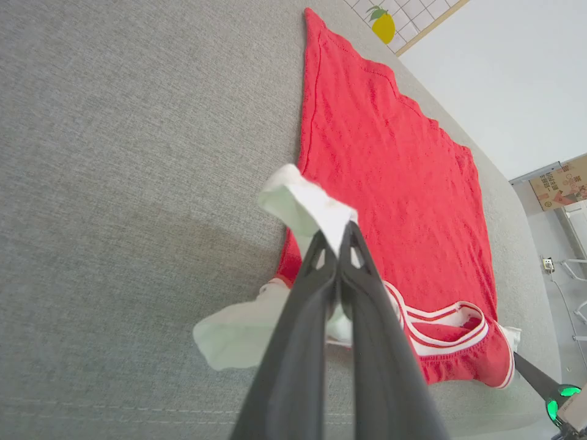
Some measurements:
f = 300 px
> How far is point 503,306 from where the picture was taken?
About 0.385 m.
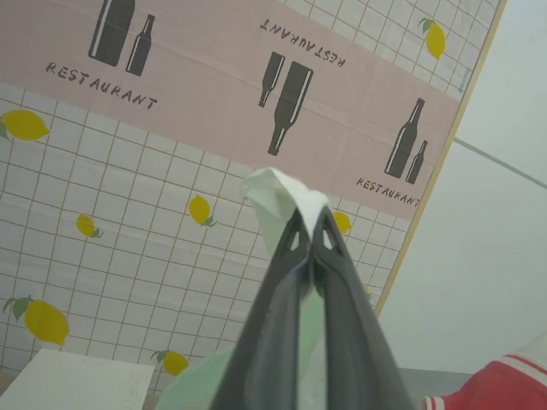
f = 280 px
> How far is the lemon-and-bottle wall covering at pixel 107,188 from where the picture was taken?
About 0.511 m.
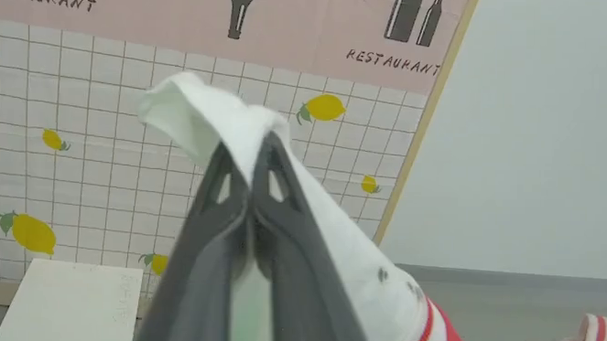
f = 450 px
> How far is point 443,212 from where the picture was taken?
About 1.222 m.
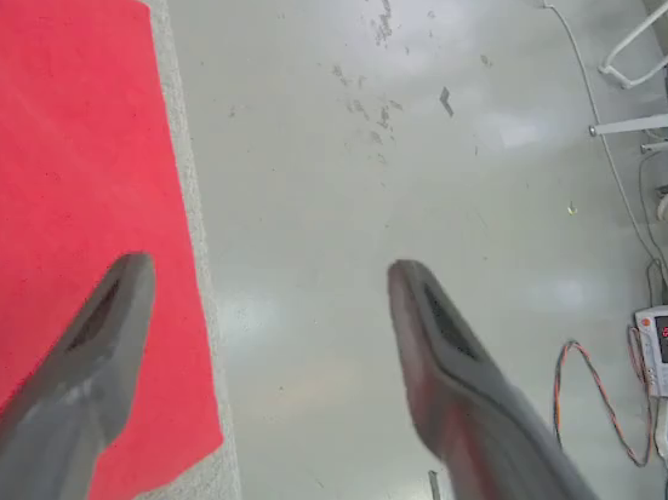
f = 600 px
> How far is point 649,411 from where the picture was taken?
About 1.976 m.
